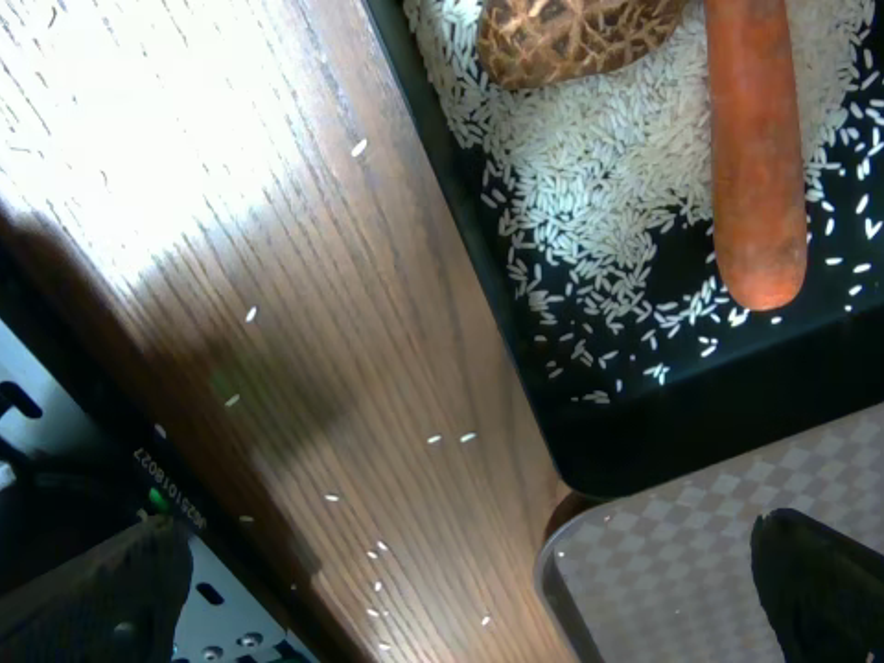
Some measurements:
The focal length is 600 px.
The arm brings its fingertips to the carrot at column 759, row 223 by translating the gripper 92 mm right, 20 mm up and 114 mm forward.
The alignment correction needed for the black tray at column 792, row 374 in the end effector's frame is 132 mm right and 51 mm down.
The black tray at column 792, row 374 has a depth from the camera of 244 mm.
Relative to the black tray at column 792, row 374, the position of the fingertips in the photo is lower.
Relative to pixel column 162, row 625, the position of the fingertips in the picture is higher.
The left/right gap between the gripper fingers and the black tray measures 132 mm right.
